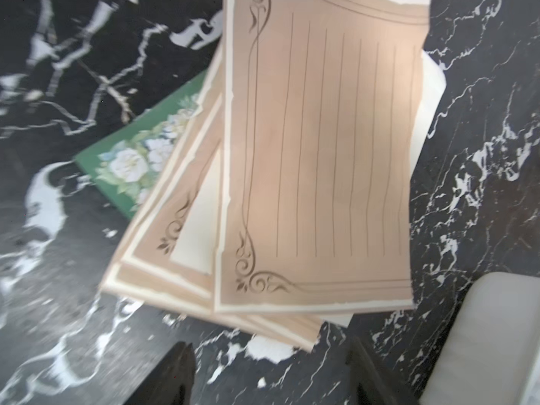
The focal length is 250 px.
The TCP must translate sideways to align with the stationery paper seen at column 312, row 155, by 2.4 cm to the right.
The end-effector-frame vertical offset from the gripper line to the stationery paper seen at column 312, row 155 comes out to 4.4 cm up.
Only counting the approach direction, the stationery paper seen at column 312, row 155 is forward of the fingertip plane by 9.7 cm.
